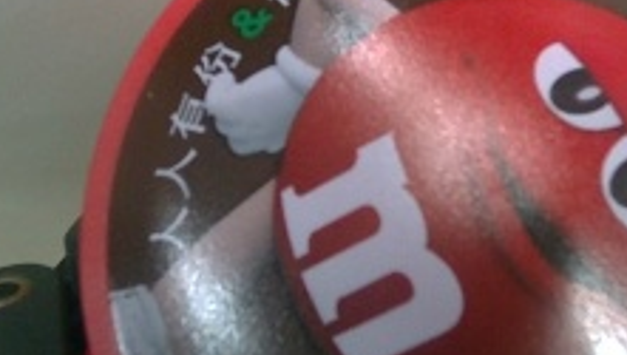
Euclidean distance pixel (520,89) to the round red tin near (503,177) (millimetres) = 9
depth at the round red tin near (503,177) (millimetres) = 58
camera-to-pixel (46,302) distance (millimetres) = 73
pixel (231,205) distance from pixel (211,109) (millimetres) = 10
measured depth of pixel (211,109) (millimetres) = 63
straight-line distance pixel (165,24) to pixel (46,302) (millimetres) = 34
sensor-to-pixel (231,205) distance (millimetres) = 61
